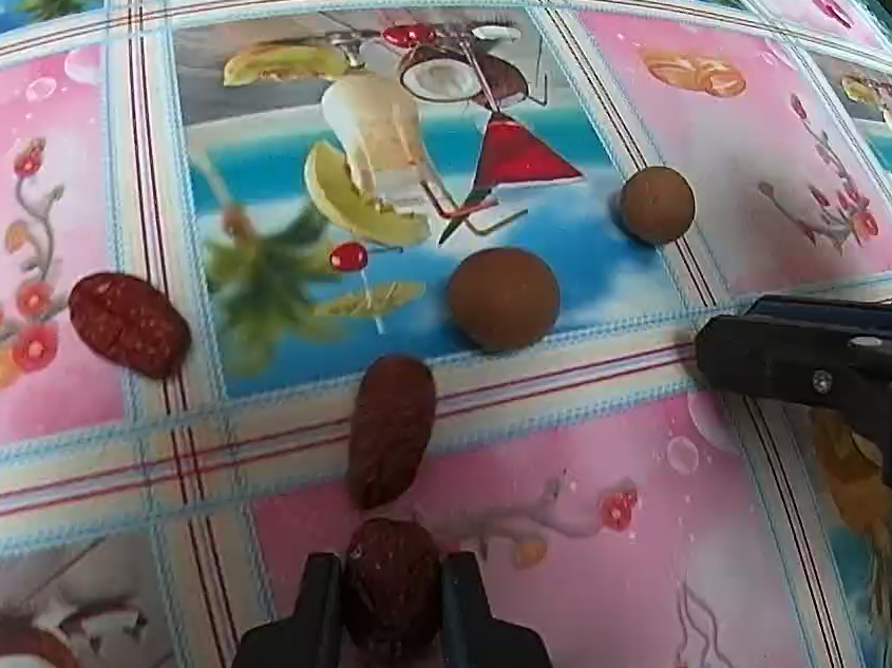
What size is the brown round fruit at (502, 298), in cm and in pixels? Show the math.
Physical span ≈ 2.4 cm
Endpoints: (455, 322), (553, 273)
Apparent span = √((553 - 455)² + (322 - 273)²) = 110 px
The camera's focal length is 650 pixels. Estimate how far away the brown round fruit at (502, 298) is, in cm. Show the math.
Distance = focal length × physical span / apparent span = 650 × 2.4 / 110 = 14.2 cm
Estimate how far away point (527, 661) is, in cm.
8.8
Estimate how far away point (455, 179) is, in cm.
16.7
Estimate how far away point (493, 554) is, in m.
0.14
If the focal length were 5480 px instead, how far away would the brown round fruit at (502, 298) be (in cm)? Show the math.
Distance = focal length × physical span / apparent span = 5480 × 2.4 / 110 = 119.6 cm
